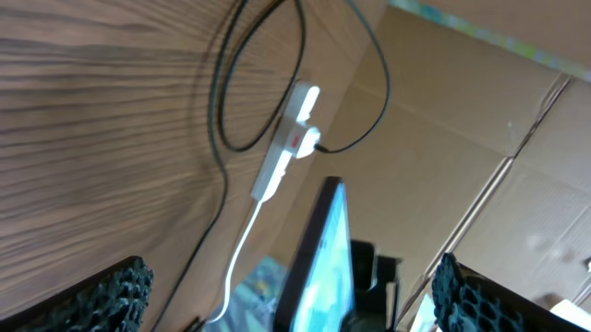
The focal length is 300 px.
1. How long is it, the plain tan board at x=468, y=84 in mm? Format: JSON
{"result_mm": 381}
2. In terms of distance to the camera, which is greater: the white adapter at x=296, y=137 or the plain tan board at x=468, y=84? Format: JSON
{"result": "plain tan board"}
